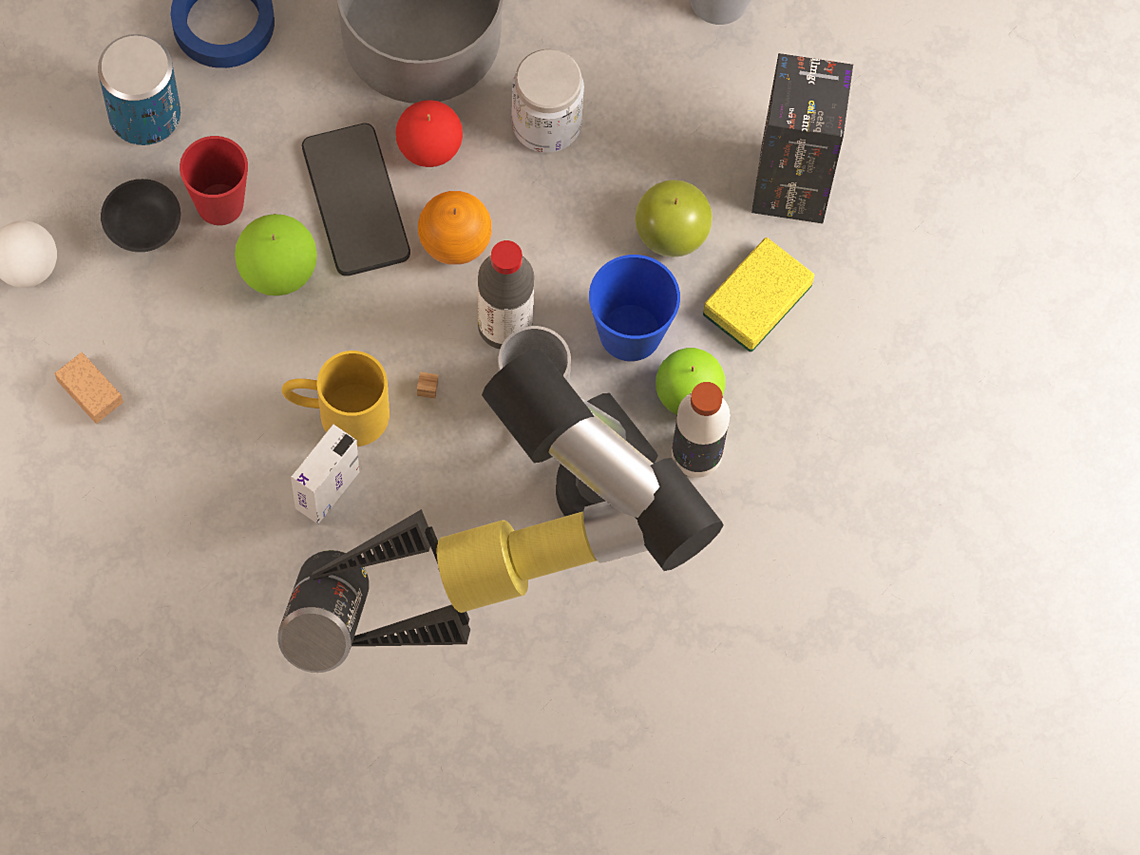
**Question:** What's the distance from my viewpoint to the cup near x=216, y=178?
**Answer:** 337 centimetres.

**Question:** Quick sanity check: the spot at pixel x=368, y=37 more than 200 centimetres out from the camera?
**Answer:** Yes.

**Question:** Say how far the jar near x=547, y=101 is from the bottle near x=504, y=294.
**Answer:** 23 centimetres.

